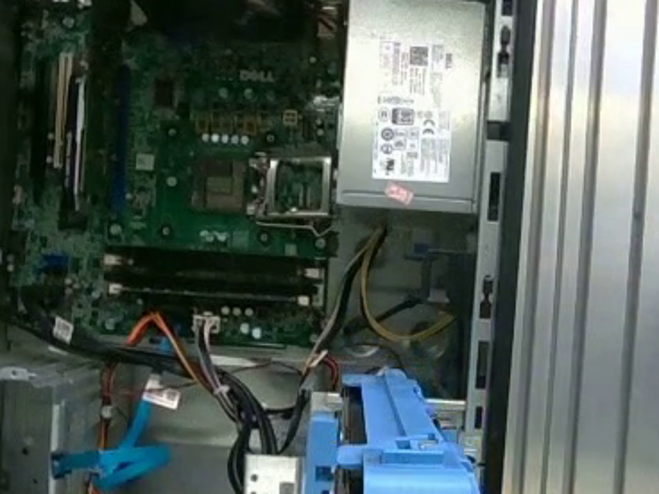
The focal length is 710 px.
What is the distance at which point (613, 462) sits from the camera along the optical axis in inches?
21.40

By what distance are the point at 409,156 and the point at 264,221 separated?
0.172 meters

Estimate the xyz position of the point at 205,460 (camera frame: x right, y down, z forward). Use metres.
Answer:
(-0.098, 0.169, 0.554)

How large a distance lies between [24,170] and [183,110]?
0.131 m

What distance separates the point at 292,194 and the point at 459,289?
18.6cm

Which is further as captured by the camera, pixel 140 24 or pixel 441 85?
pixel 140 24

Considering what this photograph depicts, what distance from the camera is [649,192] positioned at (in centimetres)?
55.3

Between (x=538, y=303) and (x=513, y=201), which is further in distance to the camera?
(x=538, y=303)

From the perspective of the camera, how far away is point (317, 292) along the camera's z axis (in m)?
0.526

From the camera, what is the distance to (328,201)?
51.7cm

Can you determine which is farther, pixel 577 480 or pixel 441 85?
pixel 577 480

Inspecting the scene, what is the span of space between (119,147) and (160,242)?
76mm

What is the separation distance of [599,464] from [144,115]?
1.464ft

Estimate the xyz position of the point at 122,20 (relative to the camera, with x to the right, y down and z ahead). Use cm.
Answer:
(-15.1, -16.5, 53.9)

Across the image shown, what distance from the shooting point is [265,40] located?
49.8 cm

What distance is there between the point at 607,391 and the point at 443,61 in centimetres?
30.4

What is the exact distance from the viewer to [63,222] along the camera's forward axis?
0.549 metres

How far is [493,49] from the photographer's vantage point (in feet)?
1.286

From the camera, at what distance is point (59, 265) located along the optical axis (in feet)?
1.783

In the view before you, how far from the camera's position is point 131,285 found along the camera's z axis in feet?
1.750

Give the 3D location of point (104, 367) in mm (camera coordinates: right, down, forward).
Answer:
(-155, 84, 490)
